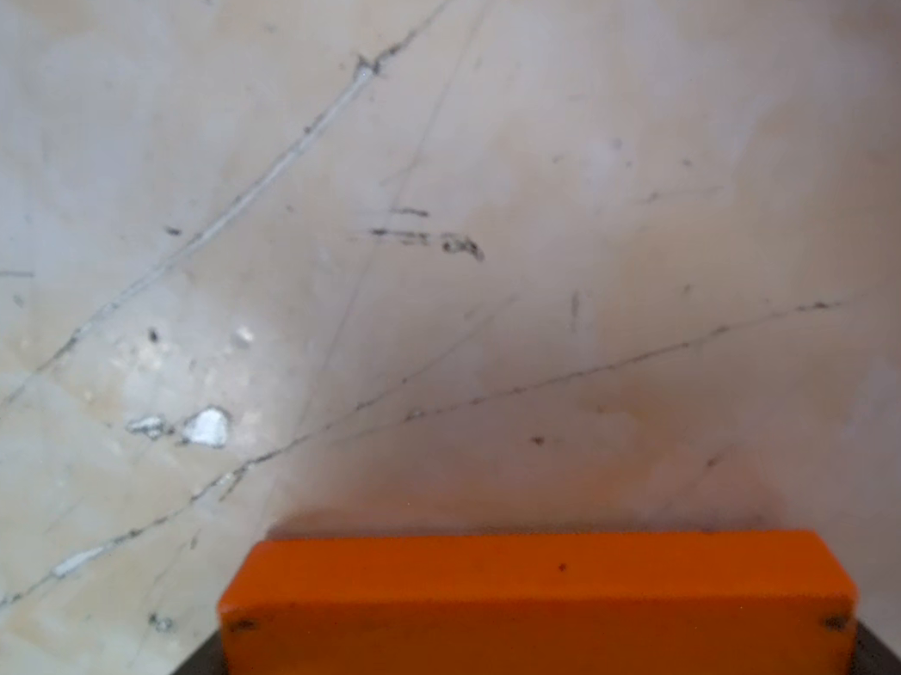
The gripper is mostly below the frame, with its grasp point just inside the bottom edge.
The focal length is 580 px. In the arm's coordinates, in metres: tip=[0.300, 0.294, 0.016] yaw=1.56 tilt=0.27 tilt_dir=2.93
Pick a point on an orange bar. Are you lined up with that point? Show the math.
Orange bar: pixel (541, 646)
Going straight down, the gripper lands at: (515, 660)
Gap right in the picture ~ 0.003 m
Gap up in the picture ~ 0.011 m
Picture right, in the arm's axes = (cos(yaw), sin(yaw)) = (cos(1.56), sin(1.56)) = (0.011, 1.000)
Picture up, in the arm's axes = (-sin(yaw), cos(yaw)) = (-1.000, 0.011)
Move = gap right * picture right + gap up * picture up = 0.003 * (0.011, 1.000) + 0.011 * (-1.000, 0.011) = (-0.011, 0.003) m
Goal = tip + move = (0.300, 0.294) + (-0.011, 0.003) = (0.289, 0.297) m
Length of the move = sqrt((-0.011)**2 + 0.003**2) = 0.011 m
Lined up (within 0.02 m)? 0.011 < 0.02, so yes
